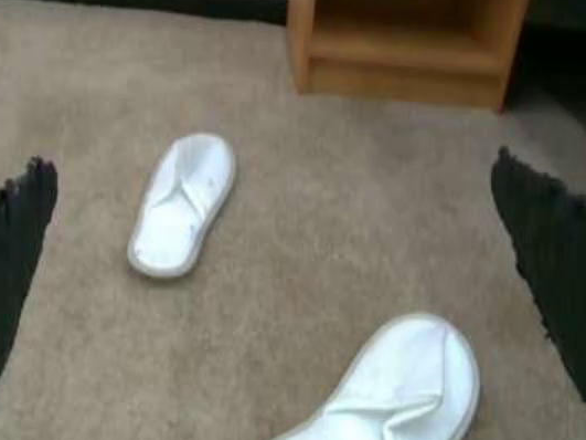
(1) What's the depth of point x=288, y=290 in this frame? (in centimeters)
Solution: 65.3
